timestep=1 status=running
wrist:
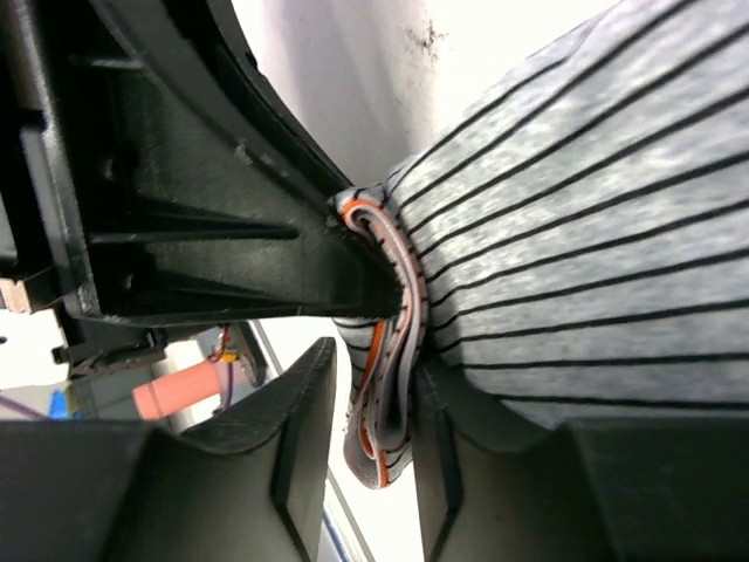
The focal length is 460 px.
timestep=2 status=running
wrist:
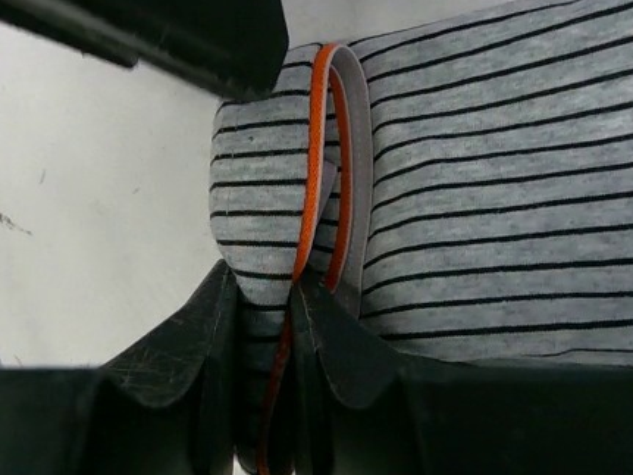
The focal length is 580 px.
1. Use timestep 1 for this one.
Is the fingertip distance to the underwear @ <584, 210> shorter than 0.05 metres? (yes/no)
No.
